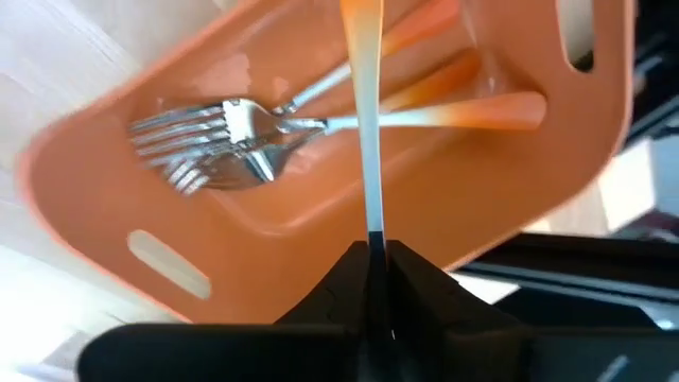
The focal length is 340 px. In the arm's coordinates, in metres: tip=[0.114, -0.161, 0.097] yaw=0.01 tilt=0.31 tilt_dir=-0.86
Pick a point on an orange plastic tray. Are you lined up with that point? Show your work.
Orange plastic tray: at (317, 244)
Where the gripper would land: (323, 128)
Error right in the picture ≈ -0.009 m
Error up in the picture ≈ -0.069 m
Picture right, in the arm's axes = (cos(yaw), sin(yaw)) = (cos(0.01), sin(0.01)) = (1.000, 0.010)
Picture up, in the arm's axes = (-sin(yaw), cos(yaw)) = (-0.010, 1.000)
Move = error right * picture right + error up * picture up = -0.009 * (1.000, 0.010) + (-0.069) * (-0.010, 1.000) = (-0.008, -0.069) m
Target = tip + move = (0.114, -0.161) + (-0.008, -0.069) = (0.106, -0.230) m
Distance to move = sqrt((-0.008)^2 + (-0.069)^2) = 0.069 m
Lined up (within 0.02 m)? 0.069 >= 0.02, so no
